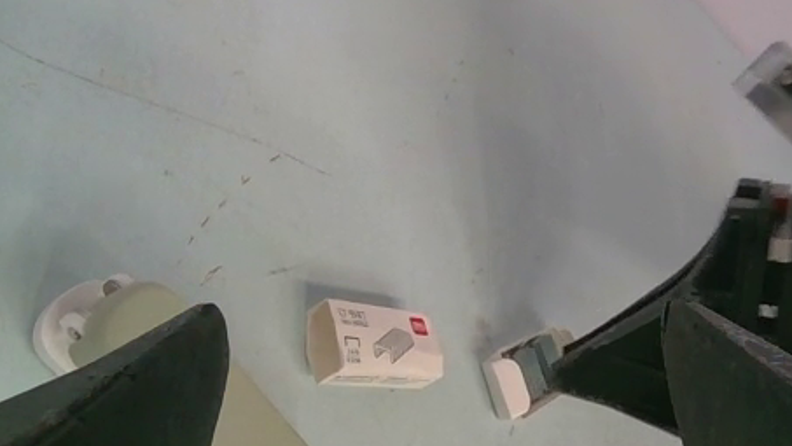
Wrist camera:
The lateral shift required before the jaws line up with the small cardboard staple box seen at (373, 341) is 29 mm left.
Counting only the direction the gripper points, the small cardboard staple box is ahead of the jaw tips by 71 mm.
